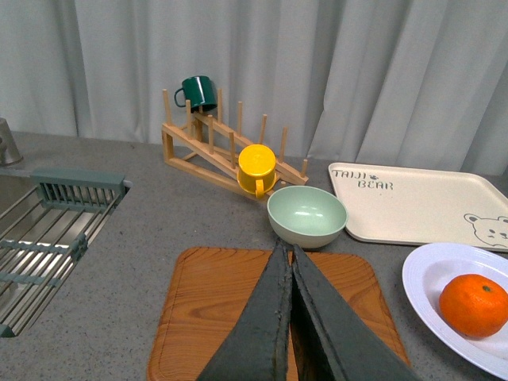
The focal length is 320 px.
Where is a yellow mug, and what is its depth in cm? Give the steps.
Location: (257, 168)
Opposite edges: (257, 144), (257, 198)
Size in pixels = 198 - 144 = 54 px
Actual size ≈ 9.8 cm
Depth = focal length · actual size / size in pixels = 320 · 9.8 / 54 = 58.1 cm
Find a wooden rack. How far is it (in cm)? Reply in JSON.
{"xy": [209, 148], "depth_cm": 66.8}
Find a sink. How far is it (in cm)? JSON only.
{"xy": [47, 238], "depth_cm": 61.2}
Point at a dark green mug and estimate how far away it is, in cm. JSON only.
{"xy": [197, 92], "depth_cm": 70.5}
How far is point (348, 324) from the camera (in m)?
0.07
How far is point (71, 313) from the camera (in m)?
0.41
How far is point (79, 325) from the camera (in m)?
0.40
